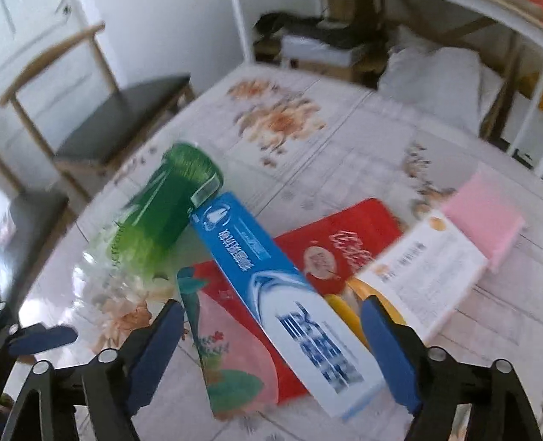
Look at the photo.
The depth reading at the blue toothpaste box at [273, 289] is 178 mm.
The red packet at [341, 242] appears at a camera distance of 231 mm.
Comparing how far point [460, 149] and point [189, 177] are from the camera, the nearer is point [189, 177].
